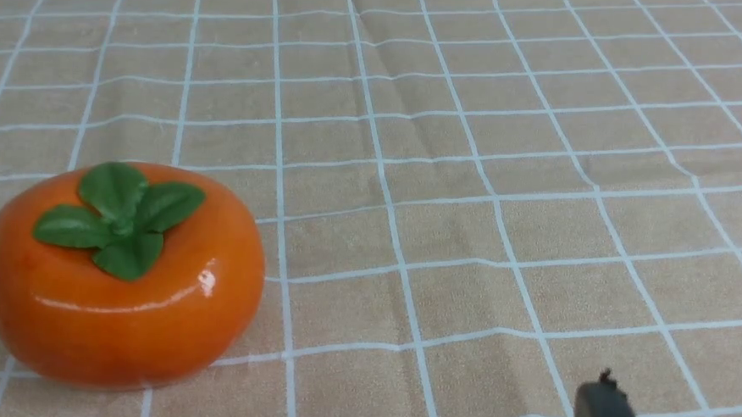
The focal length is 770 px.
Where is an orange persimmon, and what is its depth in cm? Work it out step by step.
Position in the image: (123, 253)
Edges: (123, 164), (123, 388)
Span in the image = 388 − 164 = 224 px
Physical span ≈ 7.4 cm
Depth = focal length × physical span ÷ span in the image = 770 × 7.4 ÷ 224 = 25.4 cm
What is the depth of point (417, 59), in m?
0.439
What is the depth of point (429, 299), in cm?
29.8
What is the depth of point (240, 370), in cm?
26.9
